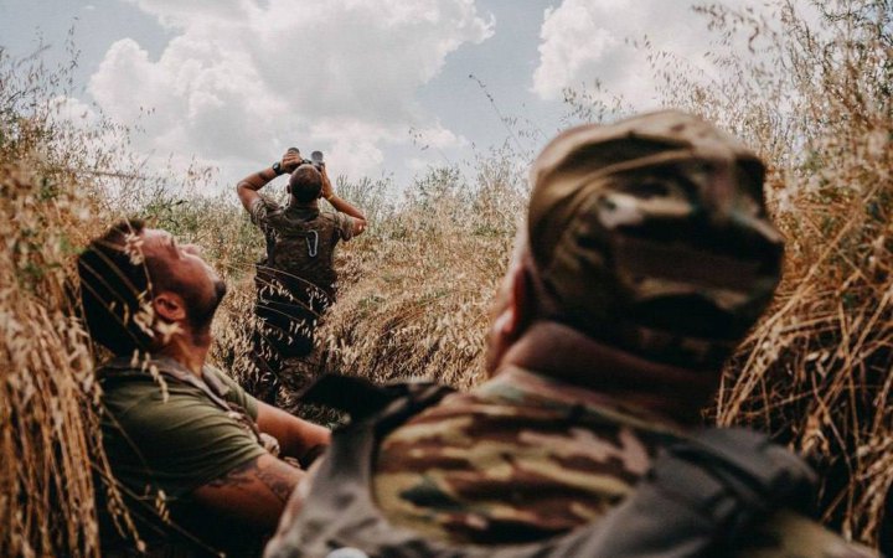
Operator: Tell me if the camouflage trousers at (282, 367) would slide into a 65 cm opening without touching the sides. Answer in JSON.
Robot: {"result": true}
